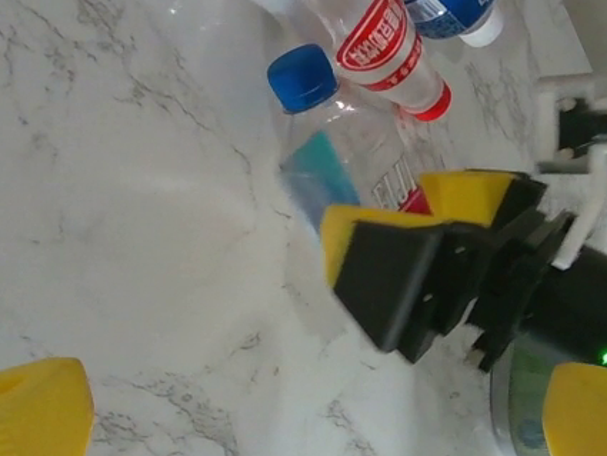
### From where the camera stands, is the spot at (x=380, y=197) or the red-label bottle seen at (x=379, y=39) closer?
the red-label bottle seen at (x=379, y=39)

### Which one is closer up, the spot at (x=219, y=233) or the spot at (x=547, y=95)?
the spot at (x=547, y=95)

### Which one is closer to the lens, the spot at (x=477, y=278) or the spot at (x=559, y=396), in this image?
the spot at (x=559, y=396)

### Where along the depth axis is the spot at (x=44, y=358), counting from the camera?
about 22.8cm

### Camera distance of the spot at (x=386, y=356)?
about 38.5cm

